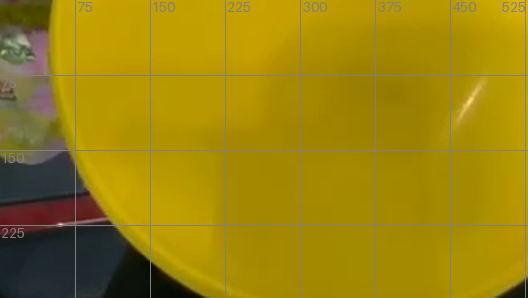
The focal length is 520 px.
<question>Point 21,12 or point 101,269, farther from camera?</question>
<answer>Point 101,269</answer>
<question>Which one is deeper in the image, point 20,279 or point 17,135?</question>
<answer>Point 20,279</answer>
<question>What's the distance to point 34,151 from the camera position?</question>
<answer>65.5 cm</answer>
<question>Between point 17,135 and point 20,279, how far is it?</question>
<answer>50.1 cm</answer>
